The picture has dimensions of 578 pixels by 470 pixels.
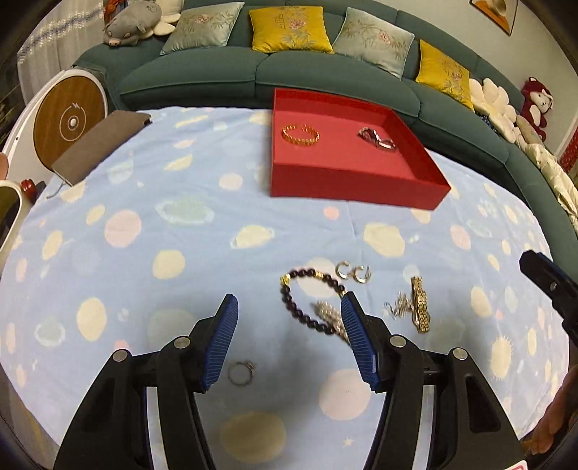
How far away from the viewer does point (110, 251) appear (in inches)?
7.40

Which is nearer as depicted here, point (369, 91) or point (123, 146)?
point (123, 146)

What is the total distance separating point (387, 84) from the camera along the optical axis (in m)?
0.71

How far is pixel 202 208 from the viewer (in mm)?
234

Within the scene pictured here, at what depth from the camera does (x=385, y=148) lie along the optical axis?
34.4 cm

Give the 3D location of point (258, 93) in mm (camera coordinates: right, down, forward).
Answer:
(-130, -614, 767)

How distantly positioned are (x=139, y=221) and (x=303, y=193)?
193 millimetres

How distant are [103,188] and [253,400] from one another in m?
0.33

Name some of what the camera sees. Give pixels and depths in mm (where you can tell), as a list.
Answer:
- silver-red bracelet (376, 138)
- small ring (241, 372)
- gold bangle (300, 134)
- red tray (356, 188): 244 mm
- brown notebook (99, 144)
- gold watch band (419, 306)

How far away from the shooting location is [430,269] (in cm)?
22.6

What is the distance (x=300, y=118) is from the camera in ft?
1.21

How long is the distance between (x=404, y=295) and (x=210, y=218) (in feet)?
0.72

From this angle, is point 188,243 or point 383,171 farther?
point 383,171

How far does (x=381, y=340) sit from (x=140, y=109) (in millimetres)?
1299

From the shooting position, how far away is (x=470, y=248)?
0.26 metres

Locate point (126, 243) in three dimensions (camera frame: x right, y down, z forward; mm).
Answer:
(-178, 0, 197)

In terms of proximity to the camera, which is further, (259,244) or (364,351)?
(259,244)

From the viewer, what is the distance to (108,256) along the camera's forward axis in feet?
0.61
